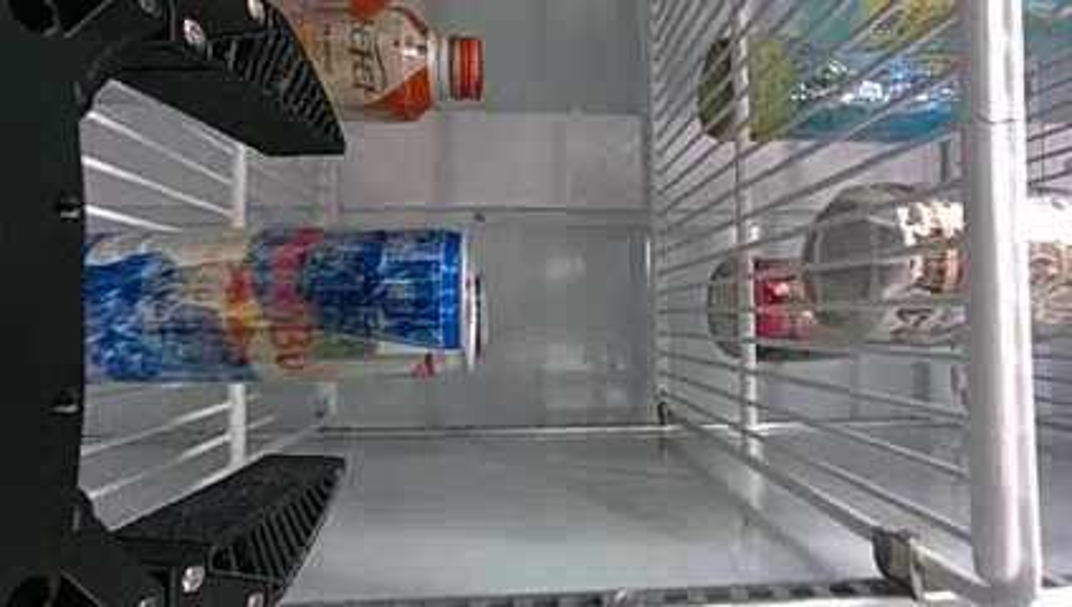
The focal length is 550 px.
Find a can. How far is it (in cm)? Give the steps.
Position in the image: (233, 304)
Endpoints: (278, 228), (283, 375)
Apparent size = sqrt((283 - 278)^2 + (375 - 228)^2) = 147 px
Real size: about 4.8 cm
Distance from the camera = focal length * real size / apparent size = 550 * 4.8 / 147 = 18.0 cm
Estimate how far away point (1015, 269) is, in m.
0.14
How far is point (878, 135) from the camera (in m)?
0.35
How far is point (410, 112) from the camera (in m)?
0.33
